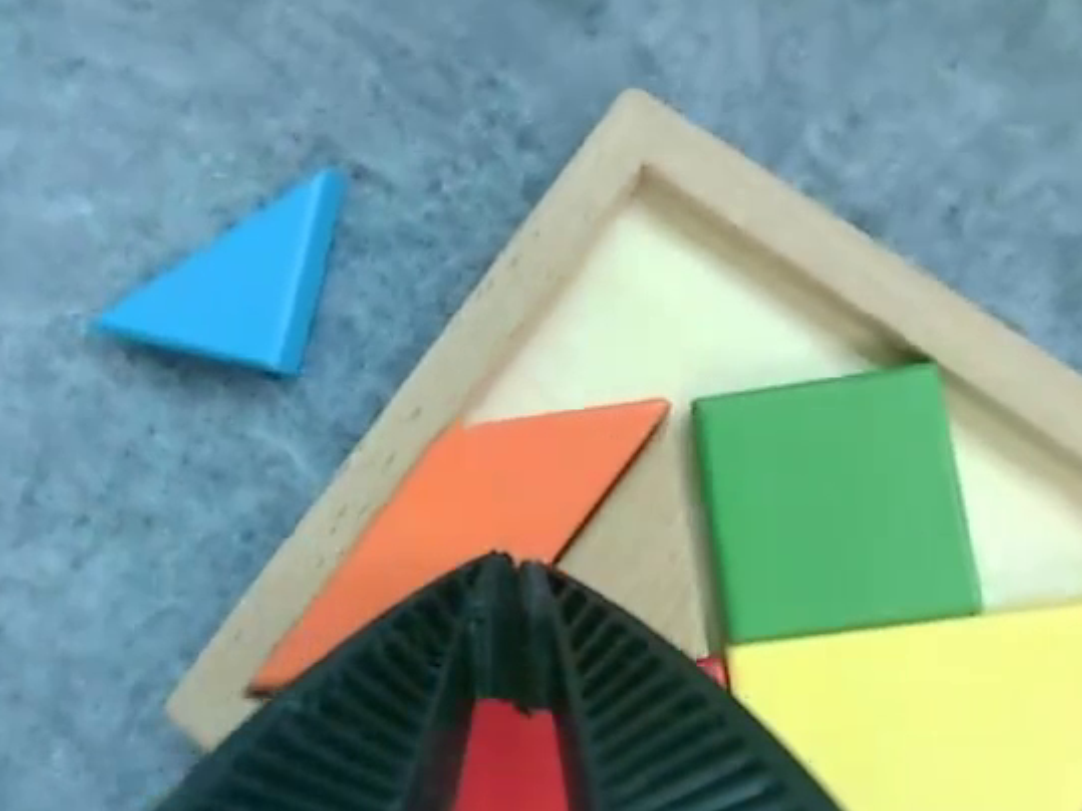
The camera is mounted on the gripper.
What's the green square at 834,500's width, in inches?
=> It measures about 1.4 inches.
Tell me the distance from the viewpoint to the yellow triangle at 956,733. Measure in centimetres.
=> 12.1 centimetres from the camera.
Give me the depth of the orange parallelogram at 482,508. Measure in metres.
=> Around 0.133 metres.
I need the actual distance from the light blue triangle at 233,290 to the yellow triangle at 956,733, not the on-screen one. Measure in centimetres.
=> My estimate is 12.2 centimetres.
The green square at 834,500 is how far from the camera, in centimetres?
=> Around 12.6 centimetres.
